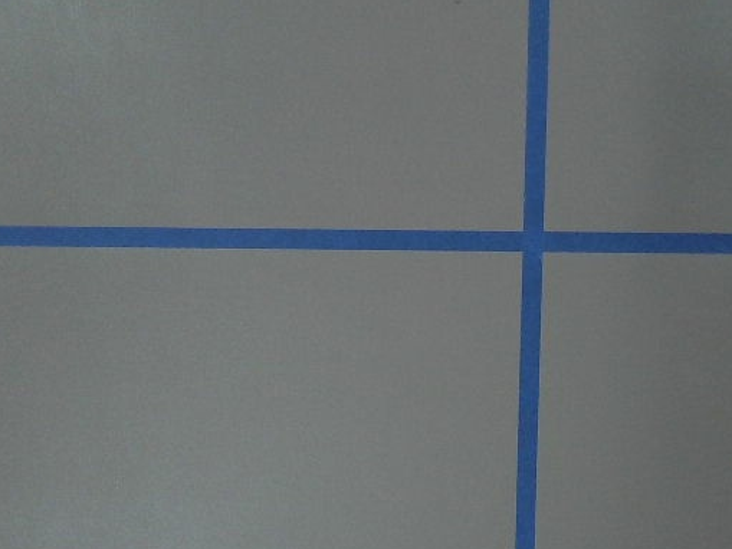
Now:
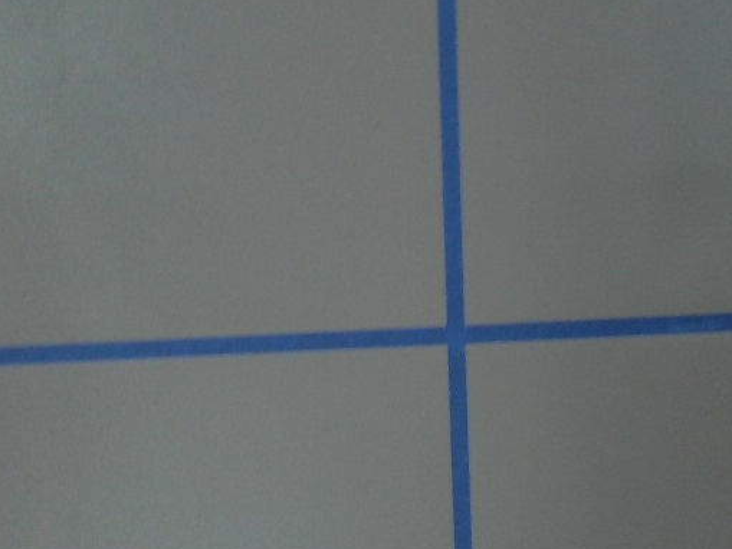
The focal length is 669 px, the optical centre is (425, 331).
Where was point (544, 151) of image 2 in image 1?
out of view
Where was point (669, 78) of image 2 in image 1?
out of view
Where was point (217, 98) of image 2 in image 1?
out of view
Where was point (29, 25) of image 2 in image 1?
out of view
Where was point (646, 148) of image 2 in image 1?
out of view
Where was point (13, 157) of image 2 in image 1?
out of view
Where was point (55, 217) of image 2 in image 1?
out of view
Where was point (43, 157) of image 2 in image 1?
out of view
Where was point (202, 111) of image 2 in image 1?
out of view
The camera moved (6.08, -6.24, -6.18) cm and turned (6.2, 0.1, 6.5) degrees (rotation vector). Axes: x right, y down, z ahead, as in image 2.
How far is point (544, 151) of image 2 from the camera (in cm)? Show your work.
In image 1: out of view, so can't triangulate
Depth by eye ≈ 37.0 cm
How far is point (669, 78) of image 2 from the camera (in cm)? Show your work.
In image 1: out of view, so can't triangulate
Depth by eye ≈ 36.8 cm
